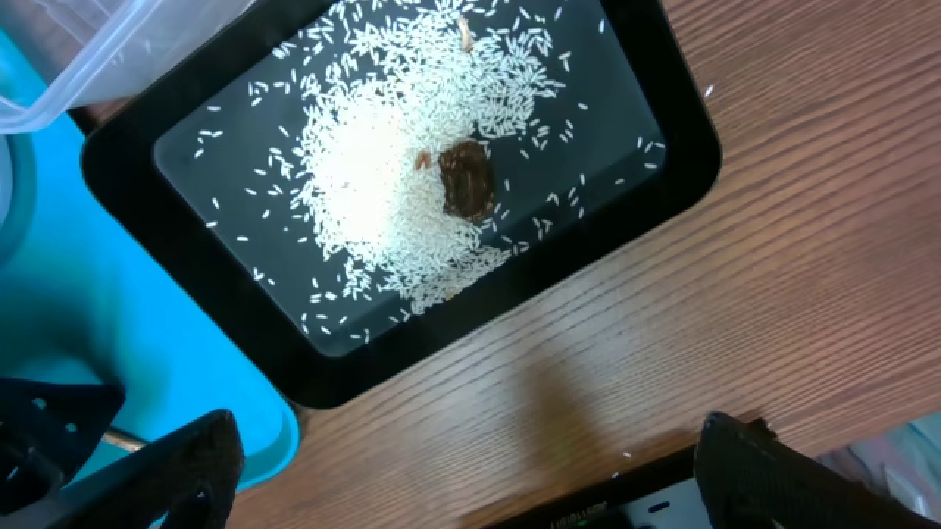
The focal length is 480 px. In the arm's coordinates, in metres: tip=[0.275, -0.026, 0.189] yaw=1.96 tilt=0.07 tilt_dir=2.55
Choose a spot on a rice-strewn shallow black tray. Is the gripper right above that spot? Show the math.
Rice-strewn shallow black tray: at (171, 174)
Spot straight below the gripper: (448, 202)
Offset right in the picture: about -0.155 m
Offset up in the picture: about 0.013 m
Picture right, in the arm's axes = (cos(yaw), sin(yaw)) = (cos(1.96), sin(1.96)) = (-0.379, 0.925)
Picture up, in the arm's axes = (-sin(yaw), cos(yaw)) = (-0.925, -0.379)
Move = offset right * picture right + offset up * picture up = -0.155 * (-0.379, 0.925) + 0.013 * (-0.925, -0.379) = (0.047, -0.148) m
Goal = tip + move = (0.275, -0.026) + (0.047, -0.148) = (0.322, -0.174) m
Length of the move = sqrt(0.047^2 + (-0.148)^2) = 0.155 m
Lined up (within 0.02 m)? 0.155 >= 0.02, so no
